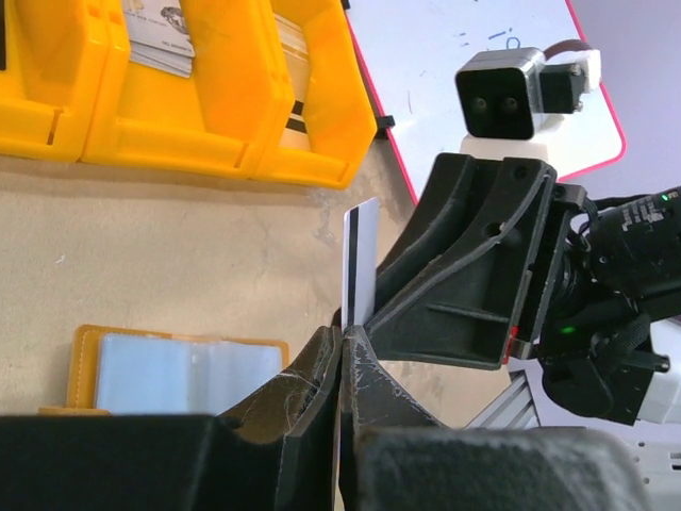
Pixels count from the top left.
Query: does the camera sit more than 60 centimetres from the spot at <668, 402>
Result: no
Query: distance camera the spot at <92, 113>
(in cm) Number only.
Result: 24.0
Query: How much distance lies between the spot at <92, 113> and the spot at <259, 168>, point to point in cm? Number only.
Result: 12.4
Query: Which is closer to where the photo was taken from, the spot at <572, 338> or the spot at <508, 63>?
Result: spot at <508, 63>
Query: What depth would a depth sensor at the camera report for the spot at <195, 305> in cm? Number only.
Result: 31.5
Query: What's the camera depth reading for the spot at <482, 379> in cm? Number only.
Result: 61.9
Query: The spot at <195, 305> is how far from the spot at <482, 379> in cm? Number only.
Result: 44.5
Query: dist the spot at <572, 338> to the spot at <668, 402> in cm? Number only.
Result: 7.4
